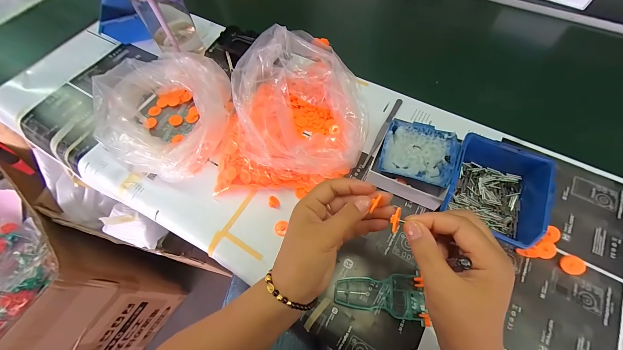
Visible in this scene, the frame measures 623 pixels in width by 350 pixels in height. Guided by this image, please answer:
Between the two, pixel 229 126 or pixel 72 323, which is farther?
pixel 72 323

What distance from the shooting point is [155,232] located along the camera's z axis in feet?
1.688

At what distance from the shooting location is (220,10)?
3.613 ft

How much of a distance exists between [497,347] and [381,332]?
14.2 cm

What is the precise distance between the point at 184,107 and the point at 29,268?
0.533 meters

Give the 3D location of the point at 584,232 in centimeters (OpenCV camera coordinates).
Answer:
(37.5, 7.9, 35.9)

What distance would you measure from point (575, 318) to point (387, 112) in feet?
1.201

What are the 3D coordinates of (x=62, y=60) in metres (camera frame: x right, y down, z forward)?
(-0.539, -0.248, 0.567)

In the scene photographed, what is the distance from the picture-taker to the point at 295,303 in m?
0.244

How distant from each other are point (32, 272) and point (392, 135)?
0.828 meters

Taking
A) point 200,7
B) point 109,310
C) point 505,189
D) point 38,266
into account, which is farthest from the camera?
point 200,7

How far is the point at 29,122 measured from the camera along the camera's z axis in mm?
483

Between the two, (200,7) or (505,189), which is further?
(200,7)

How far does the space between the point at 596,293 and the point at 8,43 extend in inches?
45.57

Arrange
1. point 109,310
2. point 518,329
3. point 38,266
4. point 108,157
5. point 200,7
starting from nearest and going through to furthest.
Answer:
point 518,329 → point 108,157 → point 38,266 → point 109,310 → point 200,7

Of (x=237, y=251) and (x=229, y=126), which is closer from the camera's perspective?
(x=237, y=251)

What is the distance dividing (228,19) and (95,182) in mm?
969

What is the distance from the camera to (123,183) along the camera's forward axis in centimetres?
42.5

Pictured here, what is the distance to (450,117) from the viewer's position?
0.456 m

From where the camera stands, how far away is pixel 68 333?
60.1 centimetres

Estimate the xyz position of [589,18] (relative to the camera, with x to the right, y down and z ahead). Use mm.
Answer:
(616, -347, 579)

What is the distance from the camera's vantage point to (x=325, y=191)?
272mm

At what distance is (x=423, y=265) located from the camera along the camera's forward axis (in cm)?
21.2
